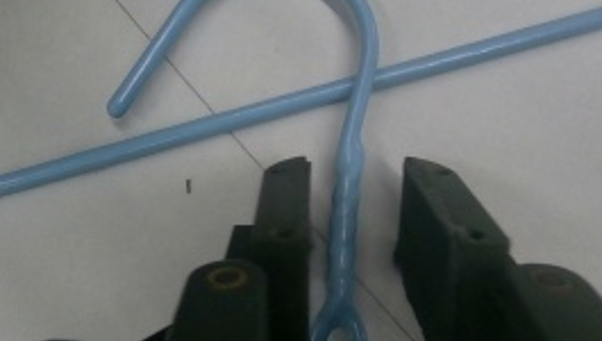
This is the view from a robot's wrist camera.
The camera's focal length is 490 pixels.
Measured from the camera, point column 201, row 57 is 118 millimetres away.
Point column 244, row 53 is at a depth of 118 millimetres.
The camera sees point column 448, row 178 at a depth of 85 millimetres.
